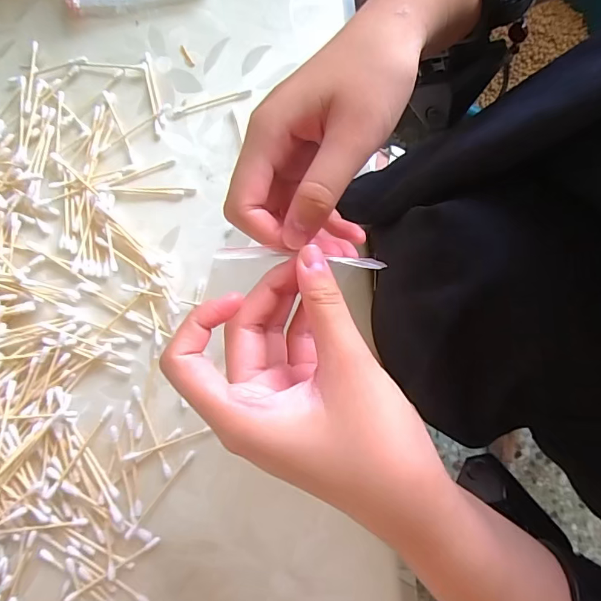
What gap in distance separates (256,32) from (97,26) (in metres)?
0.14

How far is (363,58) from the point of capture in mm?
178

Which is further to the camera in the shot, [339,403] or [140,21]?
[140,21]

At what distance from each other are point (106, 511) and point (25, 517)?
5.6cm

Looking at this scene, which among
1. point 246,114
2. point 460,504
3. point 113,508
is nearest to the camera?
point 460,504

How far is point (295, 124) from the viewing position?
0.601 feet

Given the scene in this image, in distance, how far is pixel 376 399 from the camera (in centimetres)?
16.6

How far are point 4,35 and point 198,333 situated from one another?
0.39 metres

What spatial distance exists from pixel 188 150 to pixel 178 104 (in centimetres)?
4.1

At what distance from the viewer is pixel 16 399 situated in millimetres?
345

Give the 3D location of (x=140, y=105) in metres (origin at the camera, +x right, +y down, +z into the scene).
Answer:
(-0.134, -0.164, 0.366)

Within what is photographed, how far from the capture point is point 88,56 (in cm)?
37.2

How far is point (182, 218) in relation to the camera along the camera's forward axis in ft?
1.17

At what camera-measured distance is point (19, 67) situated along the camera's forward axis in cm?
37.7

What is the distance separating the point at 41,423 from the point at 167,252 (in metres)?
0.15

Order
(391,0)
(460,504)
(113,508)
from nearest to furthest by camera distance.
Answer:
1. (460,504)
2. (391,0)
3. (113,508)

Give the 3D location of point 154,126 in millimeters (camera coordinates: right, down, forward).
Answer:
(-121, -145, 365)

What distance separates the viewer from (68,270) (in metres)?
0.35

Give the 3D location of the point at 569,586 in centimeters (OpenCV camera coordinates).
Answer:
(11.0, 11.6, 18.8)

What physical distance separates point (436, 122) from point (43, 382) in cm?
32.9

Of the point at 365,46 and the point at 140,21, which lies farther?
the point at 140,21

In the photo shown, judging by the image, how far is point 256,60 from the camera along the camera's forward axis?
368 millimetres
